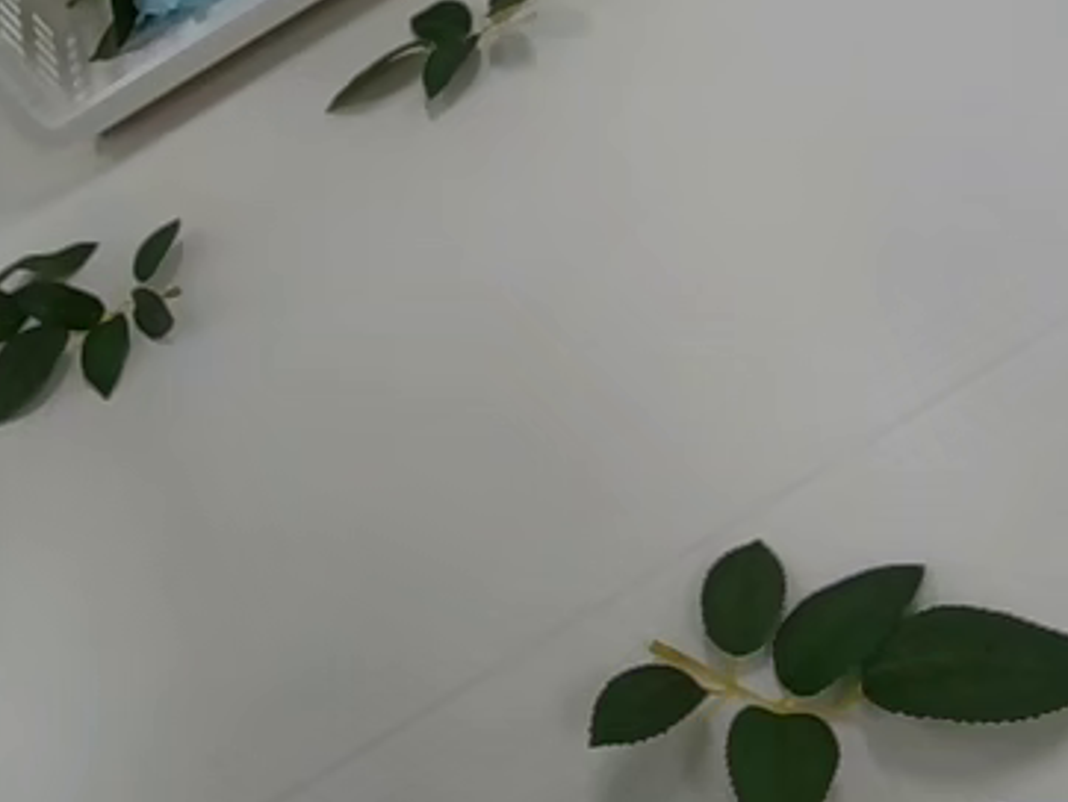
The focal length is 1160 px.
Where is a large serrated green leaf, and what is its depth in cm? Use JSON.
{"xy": [780, 776], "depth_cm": 33.1}
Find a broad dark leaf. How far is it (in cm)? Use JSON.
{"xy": [936, 664], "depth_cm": 34.8}
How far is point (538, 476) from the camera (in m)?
0.473
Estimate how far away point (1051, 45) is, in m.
0.509
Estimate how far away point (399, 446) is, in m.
0.515
